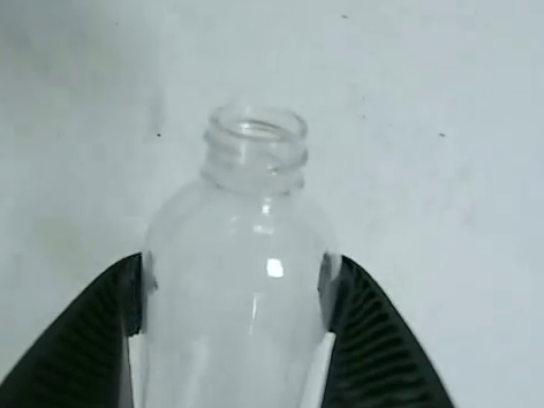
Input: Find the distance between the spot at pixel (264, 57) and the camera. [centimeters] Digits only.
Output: 21
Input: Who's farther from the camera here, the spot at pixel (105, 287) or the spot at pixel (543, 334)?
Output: spot at pixel (543, 334)
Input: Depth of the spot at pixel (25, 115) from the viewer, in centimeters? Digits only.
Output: 20
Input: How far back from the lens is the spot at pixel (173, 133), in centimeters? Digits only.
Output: 21
